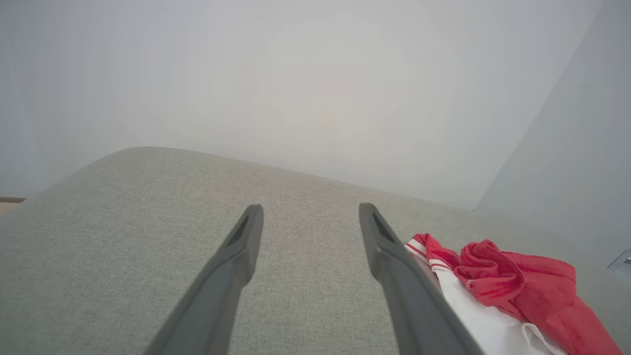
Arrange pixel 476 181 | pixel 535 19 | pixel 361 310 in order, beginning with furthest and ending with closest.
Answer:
pixel 476 181 > pixel 535 19 > pixel 361 310

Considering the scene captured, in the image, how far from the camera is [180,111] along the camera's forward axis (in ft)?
2.101

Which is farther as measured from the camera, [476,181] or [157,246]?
[476,181]

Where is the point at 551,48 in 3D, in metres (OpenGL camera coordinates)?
(0.616, 0.364, -0.593)

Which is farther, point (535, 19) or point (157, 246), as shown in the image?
point (535, 19)

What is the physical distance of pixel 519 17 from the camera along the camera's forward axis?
55.5 centimetres

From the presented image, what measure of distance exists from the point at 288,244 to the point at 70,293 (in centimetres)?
20.7

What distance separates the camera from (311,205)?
1.270ft

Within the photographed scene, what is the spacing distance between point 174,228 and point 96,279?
8.8 centimetres

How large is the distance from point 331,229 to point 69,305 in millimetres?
279

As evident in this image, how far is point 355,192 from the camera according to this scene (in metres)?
0.476

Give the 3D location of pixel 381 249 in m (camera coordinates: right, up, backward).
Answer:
(0.022, -0.020, -0.079)

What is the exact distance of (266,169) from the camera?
1.598 feet

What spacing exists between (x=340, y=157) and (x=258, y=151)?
9.46 inches

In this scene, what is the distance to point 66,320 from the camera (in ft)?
0.589

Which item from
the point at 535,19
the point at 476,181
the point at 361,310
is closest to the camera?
the point at 361,310

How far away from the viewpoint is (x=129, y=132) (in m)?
0.659

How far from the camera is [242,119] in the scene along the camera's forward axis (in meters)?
0.655

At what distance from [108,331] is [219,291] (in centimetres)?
19.9

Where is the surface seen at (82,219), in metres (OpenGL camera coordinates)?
(-0.274, -0.037, -0.272)

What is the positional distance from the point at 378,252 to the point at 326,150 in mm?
640

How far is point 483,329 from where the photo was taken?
0.751ft
